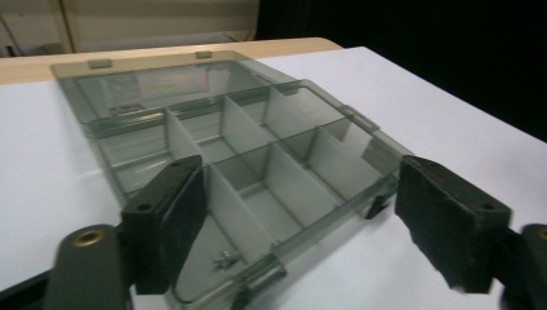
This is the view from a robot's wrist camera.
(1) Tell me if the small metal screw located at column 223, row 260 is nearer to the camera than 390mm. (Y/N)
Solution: Y
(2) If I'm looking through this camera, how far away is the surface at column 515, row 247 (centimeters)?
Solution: 6.1cm
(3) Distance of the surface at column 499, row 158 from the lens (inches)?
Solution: 13.0in
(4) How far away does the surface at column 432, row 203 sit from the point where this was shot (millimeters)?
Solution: 78mm
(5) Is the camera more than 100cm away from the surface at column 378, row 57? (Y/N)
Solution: N
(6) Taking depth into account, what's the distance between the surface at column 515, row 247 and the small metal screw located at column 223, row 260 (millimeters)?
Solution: 136mm
